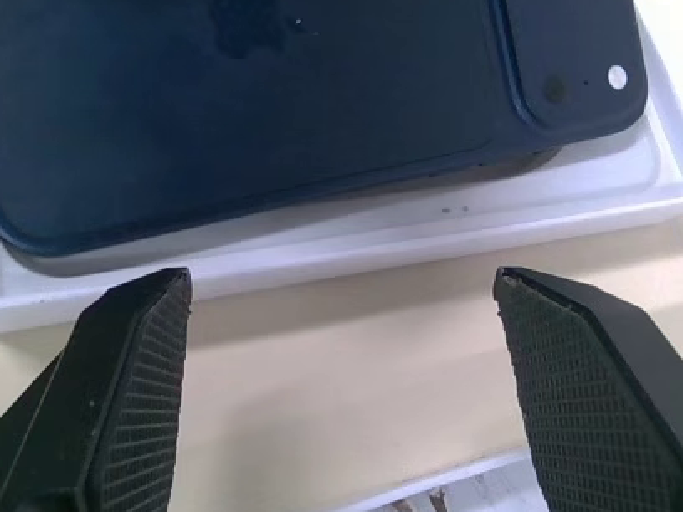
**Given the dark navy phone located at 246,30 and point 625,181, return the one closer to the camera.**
the dark navy phone located at 246,30

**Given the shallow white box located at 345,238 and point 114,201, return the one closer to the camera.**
point 114,201

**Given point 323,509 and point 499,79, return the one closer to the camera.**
point 323,509

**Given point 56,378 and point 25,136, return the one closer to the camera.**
point 56,378

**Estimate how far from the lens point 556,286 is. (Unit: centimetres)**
8.9 centimeters

